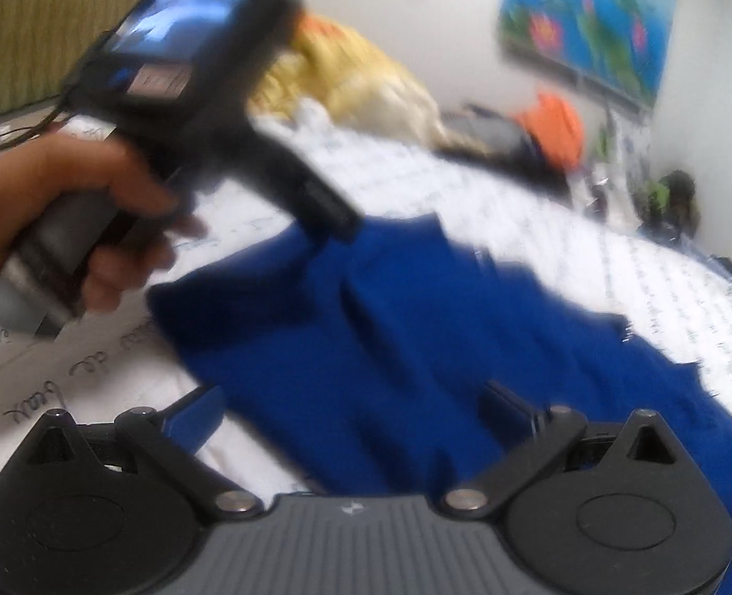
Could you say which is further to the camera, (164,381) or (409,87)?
(409,87)

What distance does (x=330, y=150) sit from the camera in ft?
1.902

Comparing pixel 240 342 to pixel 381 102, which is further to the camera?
pixel 381 102

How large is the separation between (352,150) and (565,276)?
393 millimetres

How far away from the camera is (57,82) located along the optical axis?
808 mm

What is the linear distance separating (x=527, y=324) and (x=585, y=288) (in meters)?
0.163

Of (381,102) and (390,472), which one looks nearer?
(390,472)

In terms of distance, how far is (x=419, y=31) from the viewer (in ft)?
5.902

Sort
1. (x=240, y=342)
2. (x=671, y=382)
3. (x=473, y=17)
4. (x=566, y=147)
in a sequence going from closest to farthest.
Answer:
1. (x=240, y=342)
2. (x=671, y=382)
3. (x=566, y=147)
4. (x=473, y=17)

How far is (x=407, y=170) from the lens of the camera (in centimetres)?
60.5

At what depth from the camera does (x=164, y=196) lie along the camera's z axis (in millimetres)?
144

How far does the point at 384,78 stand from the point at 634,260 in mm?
639

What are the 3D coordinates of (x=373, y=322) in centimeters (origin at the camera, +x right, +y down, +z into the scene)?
(0.5, 1.5, 23.6)

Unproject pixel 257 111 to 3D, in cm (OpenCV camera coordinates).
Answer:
(-22.8, -39.7, 75.4)

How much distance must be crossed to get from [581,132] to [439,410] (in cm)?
157.9

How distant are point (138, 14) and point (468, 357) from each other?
26.1 centimetres

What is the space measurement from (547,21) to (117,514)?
2.560 m

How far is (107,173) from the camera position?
122 millimetres

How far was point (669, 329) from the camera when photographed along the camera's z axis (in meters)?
0.358

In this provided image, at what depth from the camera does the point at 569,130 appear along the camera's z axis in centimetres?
131.5

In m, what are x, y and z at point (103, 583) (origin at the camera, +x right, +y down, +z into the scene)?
(-0.033, 0.037, 0.031)

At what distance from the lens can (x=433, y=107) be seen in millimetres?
836

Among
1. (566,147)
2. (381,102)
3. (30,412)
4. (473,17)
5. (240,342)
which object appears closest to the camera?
(30,412)
